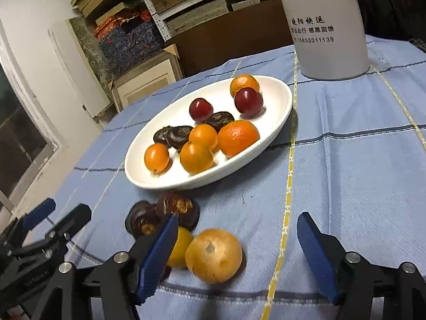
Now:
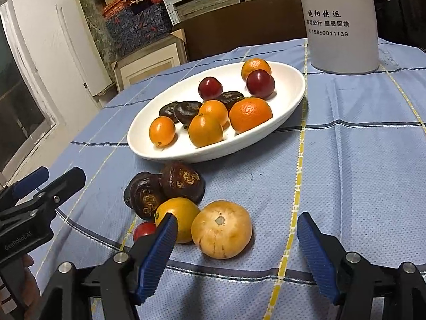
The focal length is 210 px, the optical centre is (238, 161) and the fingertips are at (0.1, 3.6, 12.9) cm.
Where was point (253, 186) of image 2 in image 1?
[245, 209]
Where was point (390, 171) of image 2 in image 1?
[382, 184]
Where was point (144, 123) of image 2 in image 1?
[140, 149]
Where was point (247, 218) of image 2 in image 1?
[236, 244]
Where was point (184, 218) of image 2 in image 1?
[179, 246]
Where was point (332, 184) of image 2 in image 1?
[321, 203]
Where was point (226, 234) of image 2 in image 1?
[216, 261]
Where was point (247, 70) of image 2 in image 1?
[235, 88]
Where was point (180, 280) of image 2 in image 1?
[180, 302]
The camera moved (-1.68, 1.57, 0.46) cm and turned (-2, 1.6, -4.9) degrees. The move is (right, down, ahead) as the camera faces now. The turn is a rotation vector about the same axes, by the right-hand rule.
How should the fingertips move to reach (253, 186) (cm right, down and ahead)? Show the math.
Match in image 1: (245, 209)
Lens distortion: small
Without the rotation = (245, 209) rotated by (2, -1.6, 4.9) degrees = (235, 202)
Shift in x = 235 − 253 = -18 px
Pixels from centre = 235 − 238 = -3 px
Depth = (focal length × move right − pixels from centre × move ahead) ÷ shift = (210 × (-1.68) − (-3) × 0.46) ÷ (-18) = (-352.8 − (-1.38)) ÷ (-18) = -351.42 ÷ (-18) = 19.5 cm
Right of the camera = (x − centre x) × depth ÷ focal length = (253 − 238) × 19.5 ÷ 210 = 1.4 cm
Down from the camera = (y − centre y) × depth ÷ focal length = (186 − 161) × 19.5 ÷ 210 = 2.3 cm
Offset = (right, down, depth) − fingertips = (1.4, 2.3, 19.5) − (0.1, 3.6, 12.9) = (1.3, -1.3, 6.6) cm
Between the fingers? no
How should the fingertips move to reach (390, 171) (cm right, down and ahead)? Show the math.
Match in image 1: (382, 184)
Lens distortion: too large to triangulate
Depth ≈ 15.2 cm
Right of the camera ≈ 13.7 cm
Down from the camera ≈ 0.9 cm
Offset = (right, down, depth) − fingertips = (13.7, 0.9, 15.2) − (0.1, 3.6, 12.9) = (13.6, -2.7, 2.3) cm
Between the fingers? no
